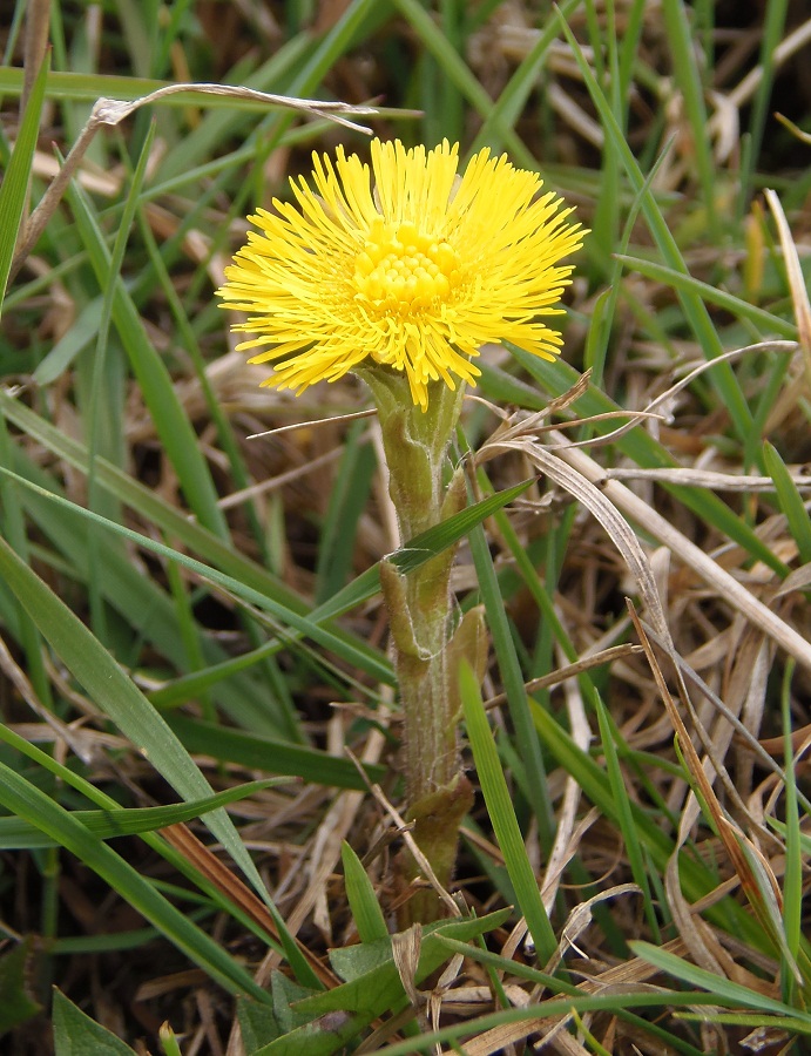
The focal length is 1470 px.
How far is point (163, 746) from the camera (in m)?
0.118
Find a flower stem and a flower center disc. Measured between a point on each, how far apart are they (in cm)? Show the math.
Flower stem: at (428, 627), depth ≈ 11.8 cm
Flower center disc: at (404, 268), depth ≈ 11.7 cm
Difference in the image plane ≈ 2.9 cm
Depth difference = 11.8 - 11.7 = 0.1 cm
Total distance = √(difference in the image plane² + depth difference²) = √(2.9² + 0.1²) = 2.9 cm
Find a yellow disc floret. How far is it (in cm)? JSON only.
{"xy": [403, 266], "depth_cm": 11.8}
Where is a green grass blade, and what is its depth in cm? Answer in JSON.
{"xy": [667, 250], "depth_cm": 13.7}
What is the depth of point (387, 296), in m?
0.116
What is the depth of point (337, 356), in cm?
10.8
